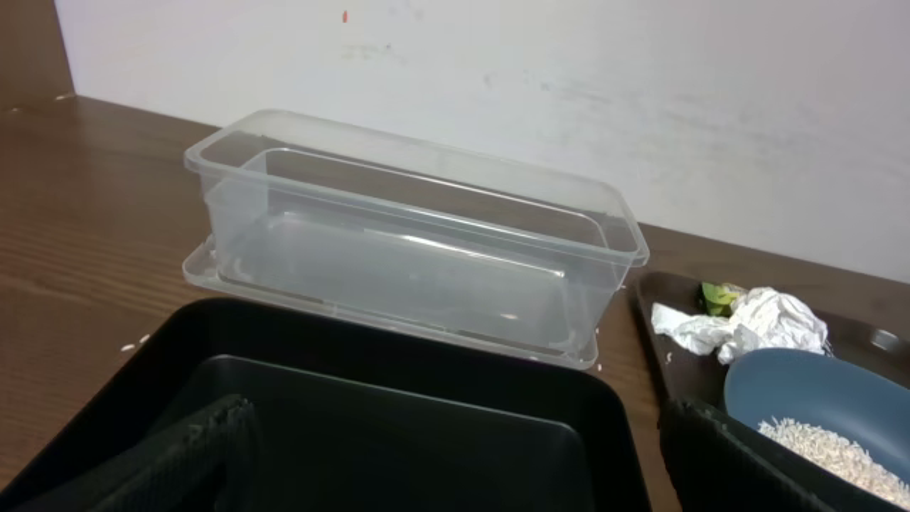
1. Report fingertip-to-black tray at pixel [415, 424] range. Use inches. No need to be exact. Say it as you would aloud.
eight inches
